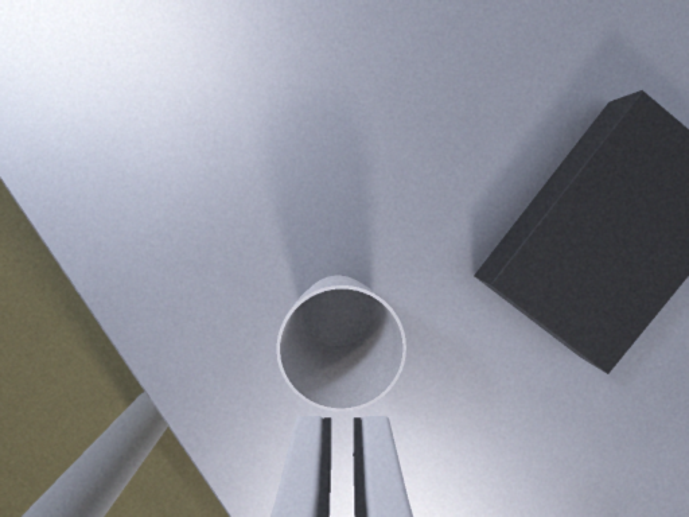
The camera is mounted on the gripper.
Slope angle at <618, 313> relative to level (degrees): 0
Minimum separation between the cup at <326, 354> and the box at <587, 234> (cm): 5.9
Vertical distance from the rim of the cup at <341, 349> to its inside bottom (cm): 7.3
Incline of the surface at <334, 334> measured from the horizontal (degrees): 0
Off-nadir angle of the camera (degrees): 7
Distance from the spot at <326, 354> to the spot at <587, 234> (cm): 15.6
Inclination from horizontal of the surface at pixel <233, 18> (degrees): 0
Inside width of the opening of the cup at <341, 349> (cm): 5.4
